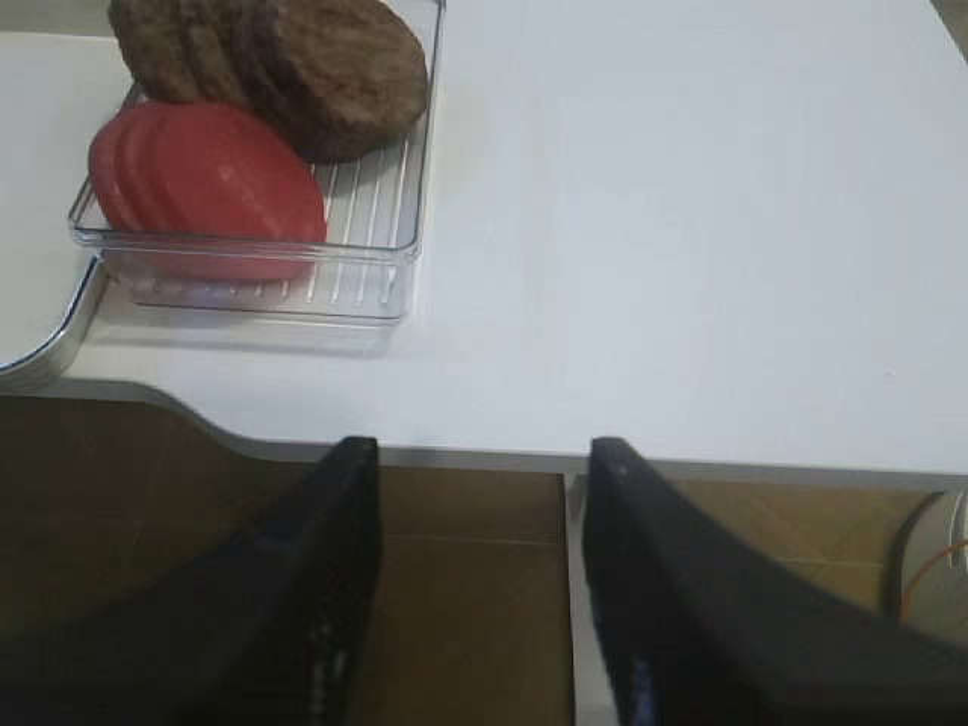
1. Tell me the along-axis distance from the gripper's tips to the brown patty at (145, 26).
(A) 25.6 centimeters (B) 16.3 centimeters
A
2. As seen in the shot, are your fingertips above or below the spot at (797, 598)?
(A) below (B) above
B
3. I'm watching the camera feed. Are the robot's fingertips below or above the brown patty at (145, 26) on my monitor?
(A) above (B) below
B
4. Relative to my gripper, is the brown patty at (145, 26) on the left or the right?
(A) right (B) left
B
